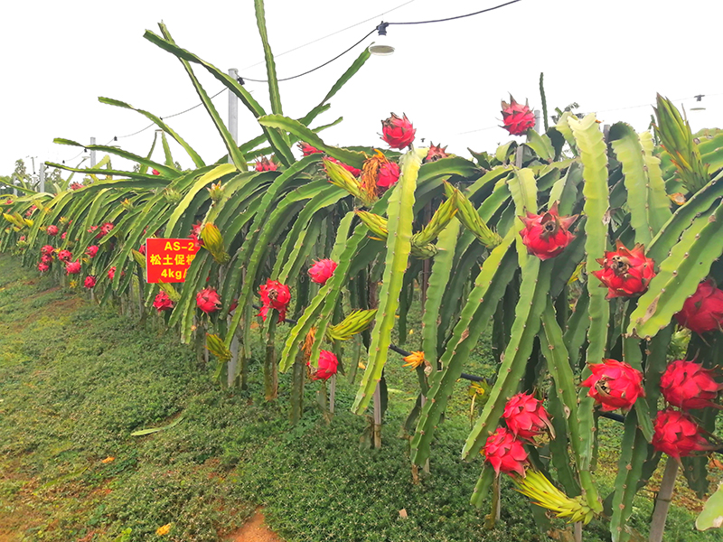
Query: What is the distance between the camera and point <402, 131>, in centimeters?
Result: The camera is 179.9 cm from point <402, 131>.
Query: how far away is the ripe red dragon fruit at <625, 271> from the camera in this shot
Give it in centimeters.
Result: Roughly 117.9 cm.
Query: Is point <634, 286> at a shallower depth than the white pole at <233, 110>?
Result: Yes
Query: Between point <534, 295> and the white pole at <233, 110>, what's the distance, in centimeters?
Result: Just about 316.0 cm.
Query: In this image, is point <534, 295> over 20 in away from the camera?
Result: Yes
